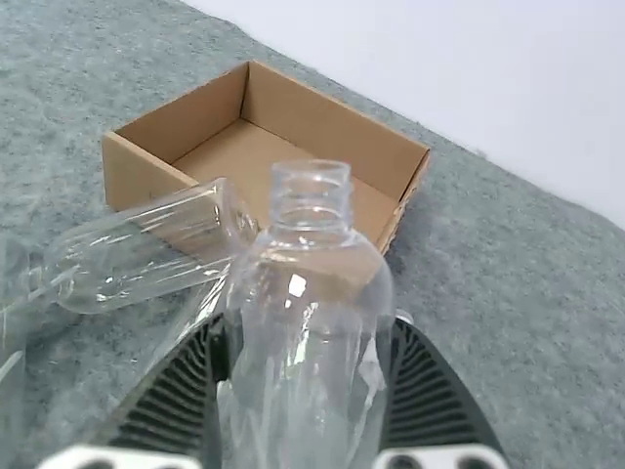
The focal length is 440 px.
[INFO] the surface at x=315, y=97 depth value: 36.5 cm.
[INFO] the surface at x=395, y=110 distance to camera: 52.0 cm.
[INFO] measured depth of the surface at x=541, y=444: 25.8 cm.
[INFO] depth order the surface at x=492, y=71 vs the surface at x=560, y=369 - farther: The surface at x=492, y=71.
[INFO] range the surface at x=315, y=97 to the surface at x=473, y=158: 19.1 cm.
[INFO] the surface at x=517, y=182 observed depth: 44.2 cm.
